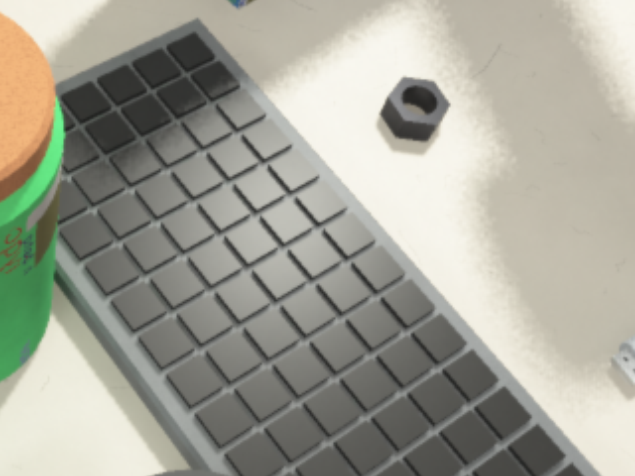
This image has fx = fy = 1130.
So how far is the surface at (385,411) from the keyboard at (381,443)? I need it in inches. 0.5
Estimate how far from the lens the keyboard at (381,443) is. I need it in inches. 17.0
Please tell me the depth of the surface at (385,411) as seen from the camera. I need it in inches. 17.3
What is the direct line distance between the surface at (326,276) and the surface at (191,60)? I need it in inches. 4.7
What's the z-distance of the surface at (614,431) from the camera? I need it in inches. 18.9
